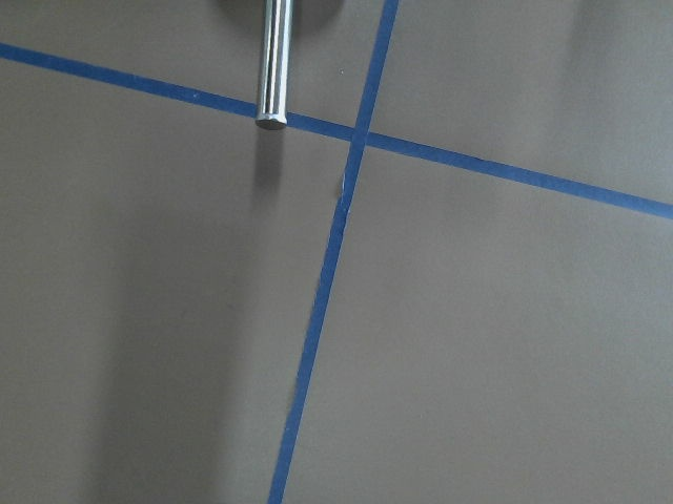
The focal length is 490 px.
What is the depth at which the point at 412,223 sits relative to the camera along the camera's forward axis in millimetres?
347

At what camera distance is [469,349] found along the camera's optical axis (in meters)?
0.35

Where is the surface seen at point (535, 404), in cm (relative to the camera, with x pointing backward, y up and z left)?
(-35.3, -11.2, -14.4)

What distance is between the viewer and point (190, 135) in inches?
13.33

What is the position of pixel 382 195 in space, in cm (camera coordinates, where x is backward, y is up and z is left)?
(-34.6, 3.9, -3.2)

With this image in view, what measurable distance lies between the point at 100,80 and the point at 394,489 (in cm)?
35.5

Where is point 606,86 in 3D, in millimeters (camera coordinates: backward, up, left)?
(-353, 119, -195)

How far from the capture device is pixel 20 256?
0.33 meters

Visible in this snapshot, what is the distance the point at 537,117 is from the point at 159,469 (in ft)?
1.21

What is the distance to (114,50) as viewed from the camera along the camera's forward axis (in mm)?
335

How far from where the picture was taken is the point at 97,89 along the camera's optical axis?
13.19 inches

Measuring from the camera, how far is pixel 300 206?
343 mm

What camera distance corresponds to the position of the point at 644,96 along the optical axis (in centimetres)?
35.5

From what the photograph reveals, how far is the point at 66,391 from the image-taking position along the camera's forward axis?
336 millimetres

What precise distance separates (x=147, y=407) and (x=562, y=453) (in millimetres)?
299

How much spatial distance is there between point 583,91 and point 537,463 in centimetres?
27.3

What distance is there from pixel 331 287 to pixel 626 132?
243 millimetres

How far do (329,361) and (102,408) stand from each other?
161 millimetres
